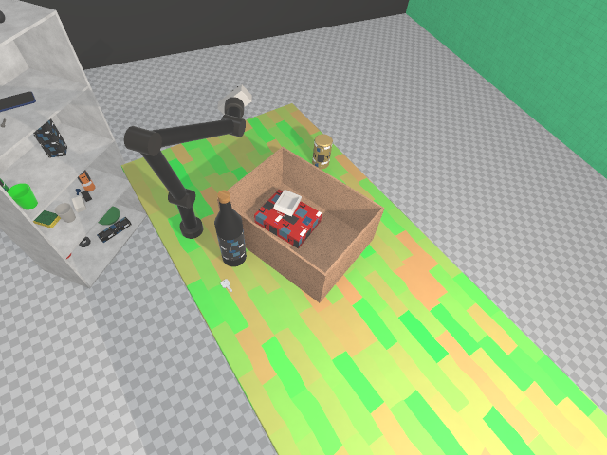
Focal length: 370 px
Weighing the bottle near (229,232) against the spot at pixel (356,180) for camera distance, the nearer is the bottle near (229,232).
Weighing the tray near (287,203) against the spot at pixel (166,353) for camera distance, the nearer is the tray near (287,203).
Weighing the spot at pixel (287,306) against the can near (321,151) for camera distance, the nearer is the spot at pixel (287,306).
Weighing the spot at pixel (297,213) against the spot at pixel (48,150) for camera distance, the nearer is the spot at pixel (297,213).
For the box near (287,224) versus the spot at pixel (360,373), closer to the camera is the spot at pixel (360,373).
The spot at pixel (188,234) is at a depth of 1.2 m.
